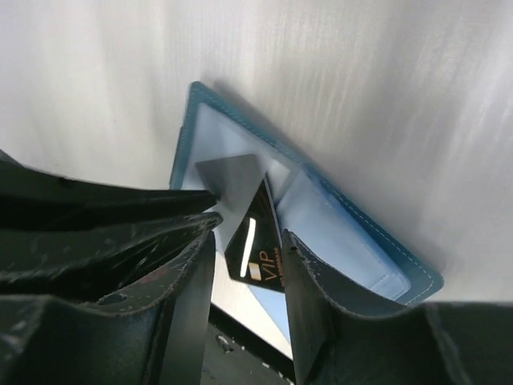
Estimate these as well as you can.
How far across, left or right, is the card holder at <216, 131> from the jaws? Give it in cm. Left by 2.0 centimetres
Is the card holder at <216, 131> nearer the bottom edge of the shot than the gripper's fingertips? No
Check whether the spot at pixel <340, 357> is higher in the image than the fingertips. No
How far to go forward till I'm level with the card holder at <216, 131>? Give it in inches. 2.8 inches
